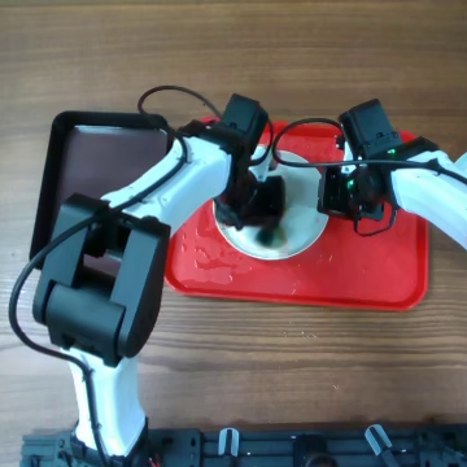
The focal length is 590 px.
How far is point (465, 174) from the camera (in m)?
0.599
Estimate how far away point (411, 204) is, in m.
0.653
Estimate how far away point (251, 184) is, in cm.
78.8
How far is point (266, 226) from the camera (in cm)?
84.8
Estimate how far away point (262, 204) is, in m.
0.828
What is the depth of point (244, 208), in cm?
80.7
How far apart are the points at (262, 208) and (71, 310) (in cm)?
37.5
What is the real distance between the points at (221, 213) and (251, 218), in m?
0.049
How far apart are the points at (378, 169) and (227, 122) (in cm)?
20.0
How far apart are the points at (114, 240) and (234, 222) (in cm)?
32.8
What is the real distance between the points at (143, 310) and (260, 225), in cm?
36.2
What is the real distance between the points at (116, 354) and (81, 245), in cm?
9.9
